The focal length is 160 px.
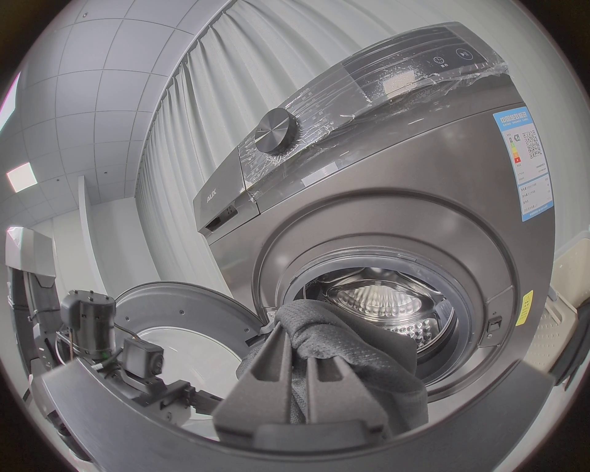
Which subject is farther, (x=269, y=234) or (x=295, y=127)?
(x=269, y=234)

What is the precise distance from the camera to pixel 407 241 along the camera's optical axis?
0.507 feet

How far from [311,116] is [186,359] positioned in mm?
460

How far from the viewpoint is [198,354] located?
0.795ft

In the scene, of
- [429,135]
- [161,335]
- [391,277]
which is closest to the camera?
[429,135]

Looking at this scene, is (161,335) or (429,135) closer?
(429,135)

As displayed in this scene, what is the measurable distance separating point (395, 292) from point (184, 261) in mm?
2089

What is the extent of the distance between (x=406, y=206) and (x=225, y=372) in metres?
0.425

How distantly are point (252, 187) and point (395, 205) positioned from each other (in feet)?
0.602

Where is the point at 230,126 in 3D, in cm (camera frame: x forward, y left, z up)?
(85.4, 41.7, 69.8)

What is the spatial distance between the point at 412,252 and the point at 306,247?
0.443ft

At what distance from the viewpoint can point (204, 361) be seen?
9.60 inches

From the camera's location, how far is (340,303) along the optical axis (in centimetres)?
56.2

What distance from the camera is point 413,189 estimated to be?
13.0 centimetres

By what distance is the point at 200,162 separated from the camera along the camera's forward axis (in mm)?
1042

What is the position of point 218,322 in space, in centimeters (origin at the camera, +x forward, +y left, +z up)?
(26.2, 14.7, -16.4)

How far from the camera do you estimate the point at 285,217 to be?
0.705ft

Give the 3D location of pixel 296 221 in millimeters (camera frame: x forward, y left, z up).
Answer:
(217, -1, 19)

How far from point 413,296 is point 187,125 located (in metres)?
1.892

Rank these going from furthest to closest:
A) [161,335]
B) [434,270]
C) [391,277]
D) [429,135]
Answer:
[391,277] → [161,335] → [434,270] → [429,135]

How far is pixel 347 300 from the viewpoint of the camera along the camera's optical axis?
21.43 inches

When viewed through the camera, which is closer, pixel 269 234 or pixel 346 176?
pixel 346 176

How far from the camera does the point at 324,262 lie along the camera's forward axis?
0.694 feet
